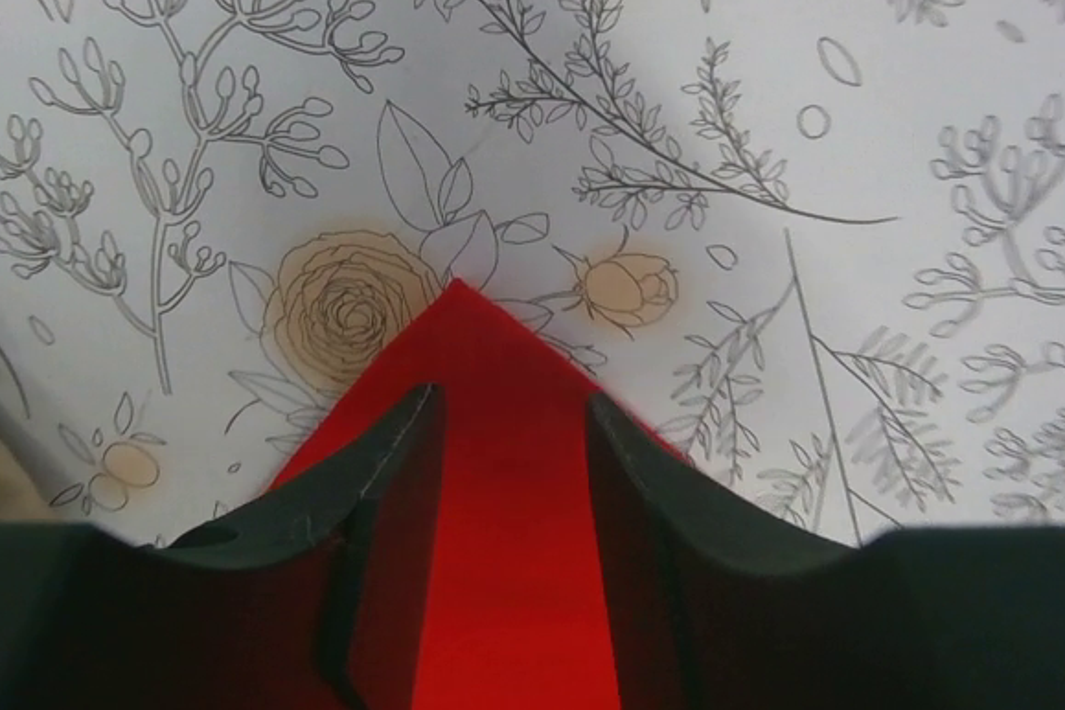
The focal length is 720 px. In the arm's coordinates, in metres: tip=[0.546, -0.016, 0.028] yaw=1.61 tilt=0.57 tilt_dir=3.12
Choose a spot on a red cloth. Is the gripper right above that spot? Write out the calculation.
Red cloth: pixel (515, 657)
Going straight down, the gripper lands at: (508, 398)
Offset right in the image ≈ 0.002 m
Offset up in the image ≈ -0.074 m
Image right, in the arm's axes = (cos(yaw), sin(yaw)) = (cos(1.61), sin(1.61)) = (-0.039, 0.999)
Image up, in the arm's axes = (-sin(yaw), cos(yaw)) = (-0.999, -0.039)
Move = offset right * image right + offset up * image up = 0.002 * (-0.039, 0.999) + (-0.074) * (-0.999, -0.039) = (0.074, 0.005) m
Target = tip + move = (0.546, -0.016) + (0.074, 0.005) = (0.620, -0.011) m
Distance to move = sqrt(0.074^2 + 0.005^2) = 0.074 m
Lined up (within 0.02 m)? 0.074 >= 0.02, so no
